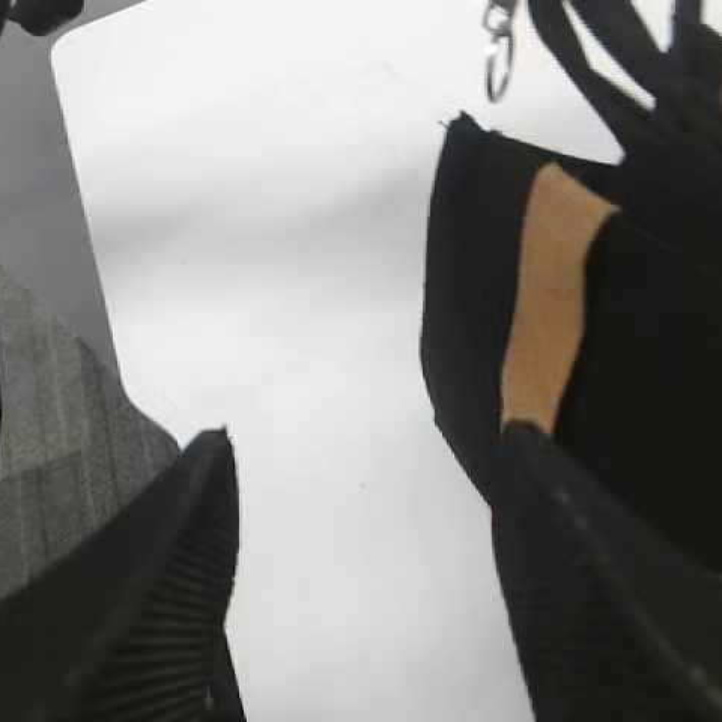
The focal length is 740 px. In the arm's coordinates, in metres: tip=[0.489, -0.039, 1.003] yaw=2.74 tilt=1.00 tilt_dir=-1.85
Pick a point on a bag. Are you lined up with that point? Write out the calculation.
Bag: pixel (701, 363)
Where the gripper would land, going straight down: (461, 678)
Error right in the image ≈ 0.081 m
Error up in the image ≈ 0.057 m
Image right, in the arm's axes = (cos(yaw), sin(yaw)) = (cos(2.74), sin(2.74)) = (-0.920, 0.391)
Image up, in the arm's axes = (-sin(yaw), cos(yaw)) = (-0.391, -0.920)
Move = error right × image right + error up × image up = 0.081 × (-0.920, 0.391) + 0.057 × (-0.391, -0.920) = (-0.097, -0.021) m
Goal = tip + move = (0.489, -0.039) + (-0.097, -0.021) = (0.392, -0.060) m
Distance to move = √((-0.097)² + (-0.021)²) = 0.099 m
Lined up (within 0.02 m)? 0.099 ≥ 0.02, so no
